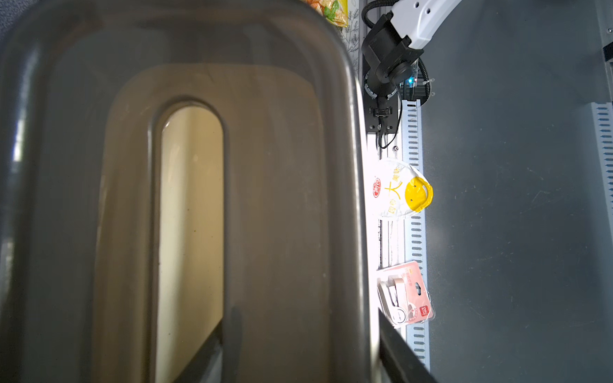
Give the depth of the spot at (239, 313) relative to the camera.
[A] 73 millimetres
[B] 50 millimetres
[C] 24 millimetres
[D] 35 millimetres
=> [A]
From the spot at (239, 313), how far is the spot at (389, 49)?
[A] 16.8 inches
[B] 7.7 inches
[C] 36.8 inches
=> [A]
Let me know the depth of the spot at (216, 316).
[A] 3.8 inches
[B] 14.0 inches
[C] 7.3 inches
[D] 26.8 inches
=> [A]
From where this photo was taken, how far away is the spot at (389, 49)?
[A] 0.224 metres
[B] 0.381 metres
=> [B]
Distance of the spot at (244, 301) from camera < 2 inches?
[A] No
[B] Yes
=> [A]
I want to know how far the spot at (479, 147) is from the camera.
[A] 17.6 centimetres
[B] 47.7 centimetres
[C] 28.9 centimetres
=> [B]
